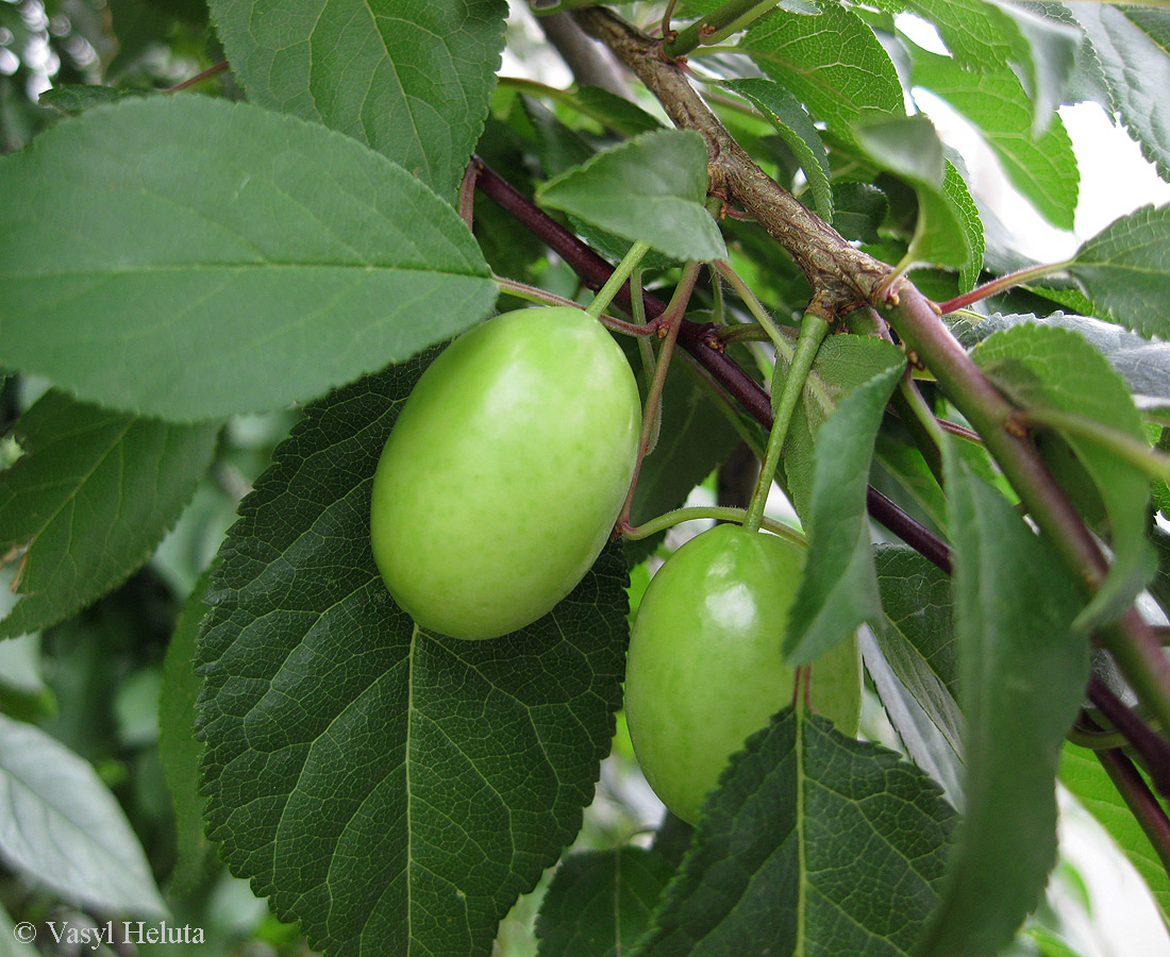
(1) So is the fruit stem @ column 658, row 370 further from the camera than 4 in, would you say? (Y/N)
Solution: Y
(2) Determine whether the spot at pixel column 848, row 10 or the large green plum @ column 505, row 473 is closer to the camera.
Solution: large green plum @ column 505, row 473
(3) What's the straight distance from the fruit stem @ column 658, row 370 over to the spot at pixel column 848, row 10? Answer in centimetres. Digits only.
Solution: 5.4
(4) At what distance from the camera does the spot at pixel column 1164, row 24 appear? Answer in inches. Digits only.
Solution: 7.0
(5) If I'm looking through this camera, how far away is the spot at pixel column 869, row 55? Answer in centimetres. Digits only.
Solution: 16.0
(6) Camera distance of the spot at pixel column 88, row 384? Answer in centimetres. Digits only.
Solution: 11.1
